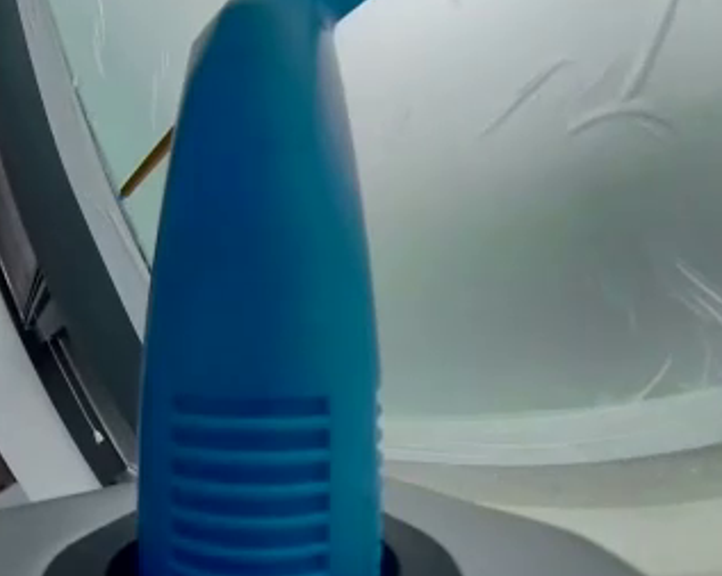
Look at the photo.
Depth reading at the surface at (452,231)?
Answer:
about 21.1 cm
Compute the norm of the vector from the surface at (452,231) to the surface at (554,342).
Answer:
about 9.1 cm
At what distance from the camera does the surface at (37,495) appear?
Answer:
about 72.8 cm
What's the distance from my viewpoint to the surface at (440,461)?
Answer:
about 27.8 cm
